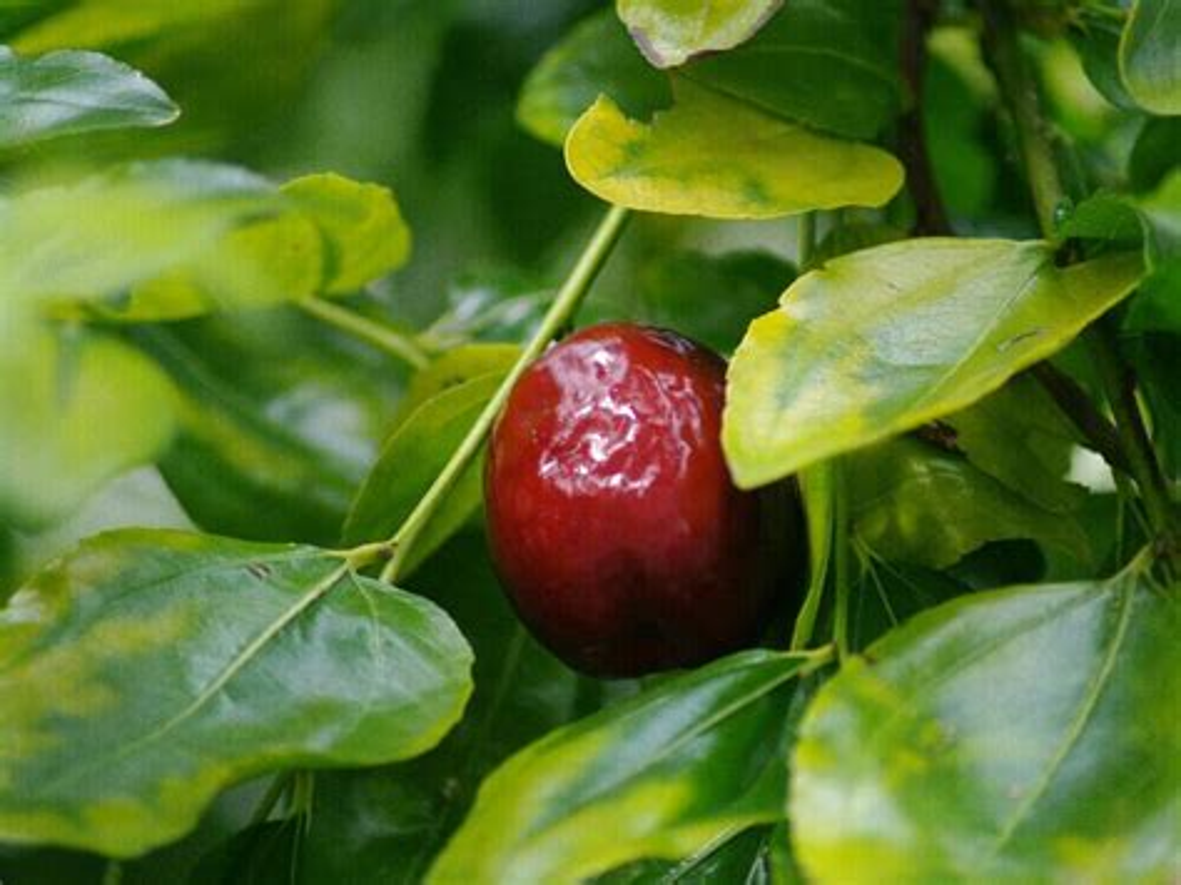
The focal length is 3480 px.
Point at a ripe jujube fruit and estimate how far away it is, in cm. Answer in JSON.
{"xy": [626, 507], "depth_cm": 25.8}
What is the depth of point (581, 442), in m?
0.261
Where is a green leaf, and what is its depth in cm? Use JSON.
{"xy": [903, 345], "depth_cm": 24.9}
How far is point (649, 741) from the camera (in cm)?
24.2
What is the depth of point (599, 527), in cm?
25.9
